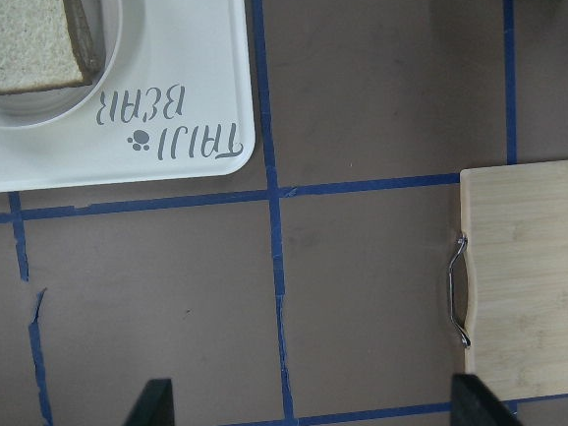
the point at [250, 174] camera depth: 43.9 centimetres
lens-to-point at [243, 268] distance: 44.9 centimetres
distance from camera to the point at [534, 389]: 46.8 centimetres
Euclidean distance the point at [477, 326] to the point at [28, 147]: 46.5 centimetres
